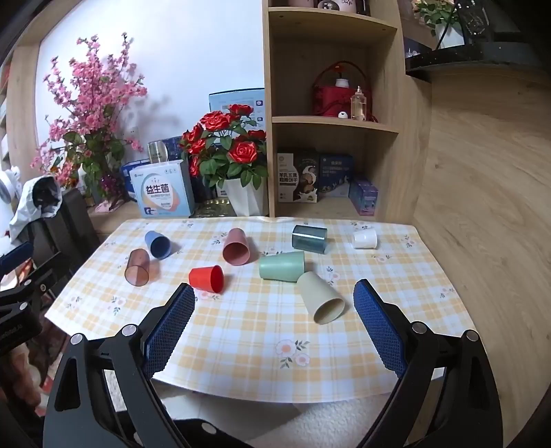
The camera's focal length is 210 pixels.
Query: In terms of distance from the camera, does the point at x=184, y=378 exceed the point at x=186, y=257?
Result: No
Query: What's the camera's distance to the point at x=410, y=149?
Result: 57.1 cm
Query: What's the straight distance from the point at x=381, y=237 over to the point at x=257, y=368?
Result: 56.5 cm
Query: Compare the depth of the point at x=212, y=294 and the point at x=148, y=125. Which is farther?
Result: The point at x=148, y=125
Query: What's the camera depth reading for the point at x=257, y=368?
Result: 32.0 cm
